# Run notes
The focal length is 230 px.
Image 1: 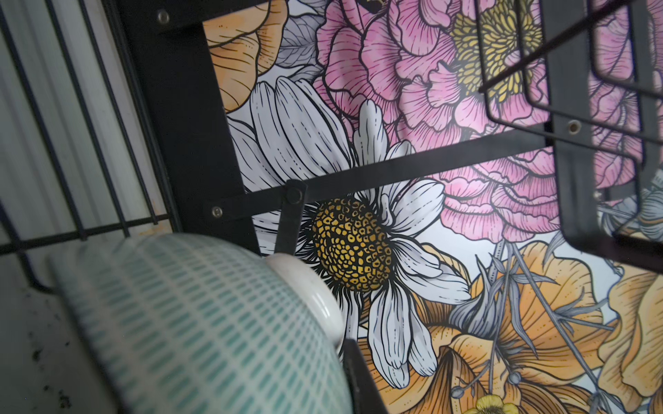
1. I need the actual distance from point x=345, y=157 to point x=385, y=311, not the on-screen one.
6.4 inches
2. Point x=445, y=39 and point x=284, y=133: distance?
6.8 inches
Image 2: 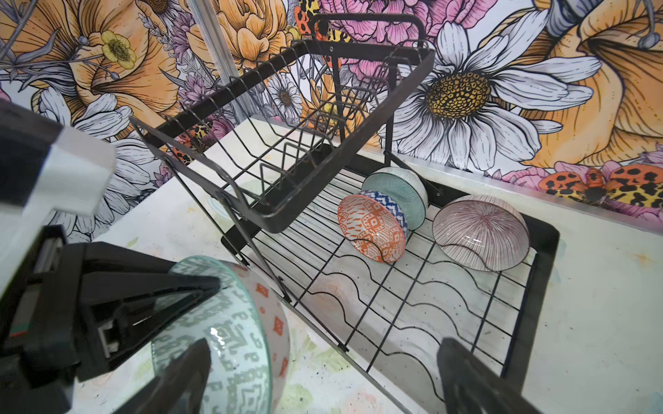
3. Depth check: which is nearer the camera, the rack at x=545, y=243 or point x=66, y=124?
the rack at x=545, y=243
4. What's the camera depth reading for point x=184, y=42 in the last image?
23.5 inches
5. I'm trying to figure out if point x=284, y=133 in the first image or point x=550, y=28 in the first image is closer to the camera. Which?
point x=550, y=28 in the first image
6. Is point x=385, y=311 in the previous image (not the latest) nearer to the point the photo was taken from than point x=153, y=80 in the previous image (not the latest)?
no
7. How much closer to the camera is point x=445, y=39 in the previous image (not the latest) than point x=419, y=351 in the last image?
3.6 inches
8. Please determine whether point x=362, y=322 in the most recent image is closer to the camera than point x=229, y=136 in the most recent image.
yes
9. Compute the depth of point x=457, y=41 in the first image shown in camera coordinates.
8.5 inches
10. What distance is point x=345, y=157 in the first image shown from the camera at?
9.2 inches
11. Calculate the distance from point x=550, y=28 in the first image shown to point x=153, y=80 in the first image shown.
7.8 inches
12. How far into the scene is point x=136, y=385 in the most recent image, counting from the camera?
13.3 inches
